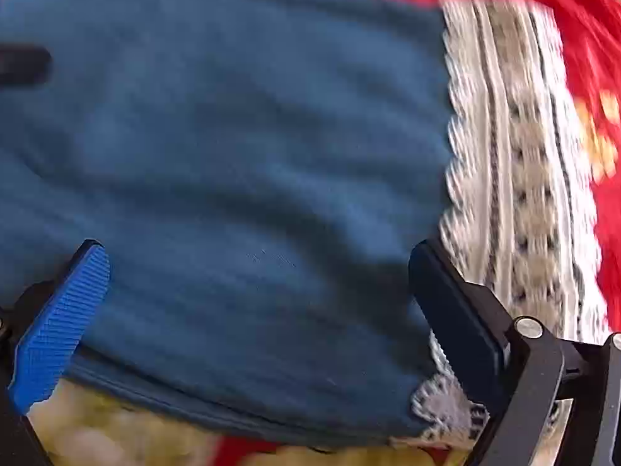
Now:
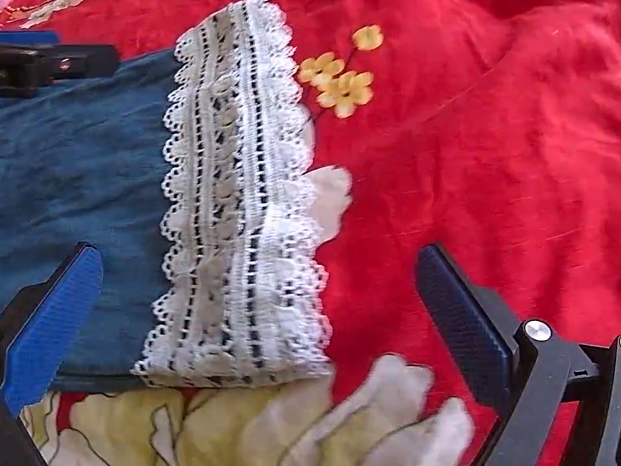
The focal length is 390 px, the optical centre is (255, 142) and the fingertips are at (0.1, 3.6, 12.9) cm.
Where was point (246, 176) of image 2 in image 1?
[560, 219]
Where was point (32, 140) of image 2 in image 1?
[212, 27]
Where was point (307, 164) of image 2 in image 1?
[595, 222]
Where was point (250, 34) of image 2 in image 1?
[540, 49]
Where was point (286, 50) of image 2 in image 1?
[565, 84]
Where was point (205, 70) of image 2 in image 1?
[487, 61]
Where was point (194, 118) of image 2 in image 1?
[487, 115]
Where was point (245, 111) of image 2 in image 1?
[549, 138]
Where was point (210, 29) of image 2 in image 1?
[485, 16]
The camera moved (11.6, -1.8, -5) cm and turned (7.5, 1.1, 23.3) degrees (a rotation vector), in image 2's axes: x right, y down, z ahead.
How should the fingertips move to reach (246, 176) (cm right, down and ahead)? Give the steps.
Same point in image 1: (560, 219)
Lens distortion: too large to triangulate
Depth by eye ≈ 16.2 cm
Right of the camera = (x - centre x) * depth / focal length = (246 - 255) * 16.2 / 390 = -0.4 cm
Down from the camera = (y - centre y) * depth / focal length = (176 - 142) * 16.2 / 390 = 1.4 cm
From the fingertips = (right, down, depth) - fingertips = (-0.4, 1.4, 16.2) - (0.1, 3.6, 12.9) = (-0.5, -2.2, 3.3) cm
Between the fingers? no
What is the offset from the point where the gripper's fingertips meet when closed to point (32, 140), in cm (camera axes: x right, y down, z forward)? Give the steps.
Same point in image 1: (212, 27)
Lens distortion: too large to triangulate
Depth by eye ≈ 24.1 cm
Right of the camera ≈ -15.6 cm
Down from the camera ≈ -0.2 cm
From the fingertips = (right, down, depth) - fingertips = (-15.6, -0.2, 24.1) - (0.1, 3.6, 12.9) = (-15.7, -3.8, 11.2) cm
Between the fingers? no
